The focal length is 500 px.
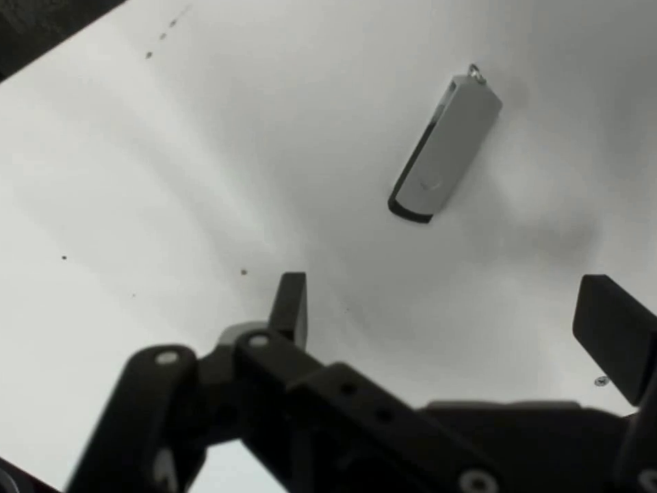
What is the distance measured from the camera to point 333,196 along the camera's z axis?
0.622 feet

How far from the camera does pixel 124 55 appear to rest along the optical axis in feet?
0.528

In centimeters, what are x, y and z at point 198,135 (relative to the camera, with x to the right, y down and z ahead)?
(-4.5, -3.8, 17.6)

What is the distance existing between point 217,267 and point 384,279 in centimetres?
6.9

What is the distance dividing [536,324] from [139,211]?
0.586 ft

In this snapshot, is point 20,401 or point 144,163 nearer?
point 144,163

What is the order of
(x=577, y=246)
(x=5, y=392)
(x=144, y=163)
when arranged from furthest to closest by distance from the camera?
(x=5, y=392)
(x=577, y=246)
(x=144, y=163)

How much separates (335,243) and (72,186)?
99 mm

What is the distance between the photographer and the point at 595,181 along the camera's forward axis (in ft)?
0.612

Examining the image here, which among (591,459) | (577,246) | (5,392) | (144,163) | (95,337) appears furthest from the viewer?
(5,392)

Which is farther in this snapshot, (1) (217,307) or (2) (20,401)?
(2) (20,401)

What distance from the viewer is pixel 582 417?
91 millimetres

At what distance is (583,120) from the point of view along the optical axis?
0.567 ft

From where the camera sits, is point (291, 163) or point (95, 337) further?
point (95, 337)

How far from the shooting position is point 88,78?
0.542 ft

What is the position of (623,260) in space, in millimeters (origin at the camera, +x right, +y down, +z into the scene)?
(126, 6, 209)

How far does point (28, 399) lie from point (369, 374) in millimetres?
167

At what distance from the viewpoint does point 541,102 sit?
169 millimetres

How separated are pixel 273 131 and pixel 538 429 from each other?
4.99 inches

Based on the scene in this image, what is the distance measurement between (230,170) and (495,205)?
0.101m

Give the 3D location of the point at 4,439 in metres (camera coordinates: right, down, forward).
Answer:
(-0.168, 0.101, 0.270)

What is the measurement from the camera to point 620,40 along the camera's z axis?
158 mm

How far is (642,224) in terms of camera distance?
0.198m
